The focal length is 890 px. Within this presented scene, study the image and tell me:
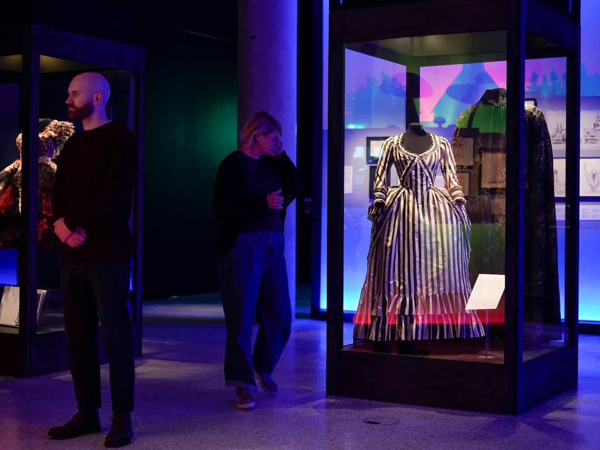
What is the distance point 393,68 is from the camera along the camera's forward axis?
486 cm

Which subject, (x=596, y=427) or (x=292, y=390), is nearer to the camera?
(x=596, y=427)

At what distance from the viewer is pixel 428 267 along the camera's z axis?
4937mm

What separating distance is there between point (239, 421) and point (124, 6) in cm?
310

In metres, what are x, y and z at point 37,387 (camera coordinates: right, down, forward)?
(-1.50, 0.93, 5.05)

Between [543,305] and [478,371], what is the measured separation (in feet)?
2.61

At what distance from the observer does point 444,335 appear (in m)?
4.92

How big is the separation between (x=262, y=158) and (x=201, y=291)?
6.15m

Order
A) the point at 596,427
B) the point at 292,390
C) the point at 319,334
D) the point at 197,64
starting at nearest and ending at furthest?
the point at 596,427 → the point at 292,390 → the point at 319,334 → the point at 197,64

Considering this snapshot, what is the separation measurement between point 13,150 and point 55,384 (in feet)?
5.20

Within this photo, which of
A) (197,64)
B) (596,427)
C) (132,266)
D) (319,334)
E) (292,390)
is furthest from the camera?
(197,64)

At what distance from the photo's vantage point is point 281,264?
15.6 ft

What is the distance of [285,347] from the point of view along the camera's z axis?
669 centimetres

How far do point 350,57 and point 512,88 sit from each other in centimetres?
92

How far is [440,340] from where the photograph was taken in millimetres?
4891

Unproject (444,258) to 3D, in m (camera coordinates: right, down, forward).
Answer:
(0.80, 0.19, 4.94)

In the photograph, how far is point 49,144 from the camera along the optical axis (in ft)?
18.8

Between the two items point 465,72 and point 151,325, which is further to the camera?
point 151,325

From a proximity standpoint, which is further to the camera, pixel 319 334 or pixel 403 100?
pixel 319 334

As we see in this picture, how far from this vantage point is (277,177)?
15.4 feet

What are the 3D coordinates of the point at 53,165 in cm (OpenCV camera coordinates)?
(-159, -39, 571)

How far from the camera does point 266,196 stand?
4.54 meters

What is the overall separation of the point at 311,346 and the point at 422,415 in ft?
7.62
